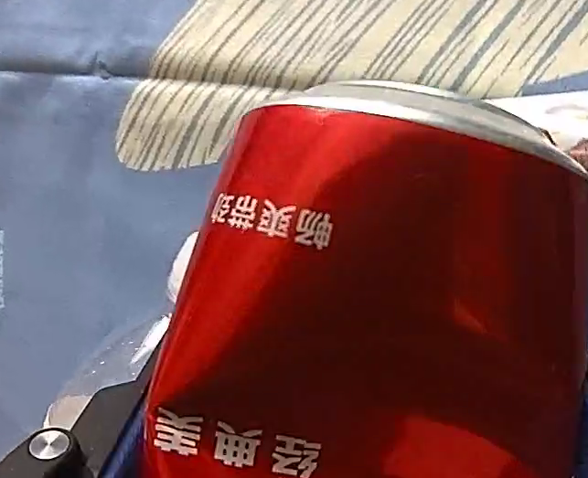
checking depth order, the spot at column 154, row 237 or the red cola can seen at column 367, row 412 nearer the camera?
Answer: red cola can seen at column 367, row 412
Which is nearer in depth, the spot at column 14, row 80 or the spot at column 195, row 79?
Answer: spot at column 195, row 79
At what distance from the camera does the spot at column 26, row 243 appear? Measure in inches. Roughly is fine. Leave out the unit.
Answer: 9
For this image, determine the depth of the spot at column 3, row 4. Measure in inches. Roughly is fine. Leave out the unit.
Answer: 10
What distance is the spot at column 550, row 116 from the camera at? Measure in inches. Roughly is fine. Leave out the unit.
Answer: 6
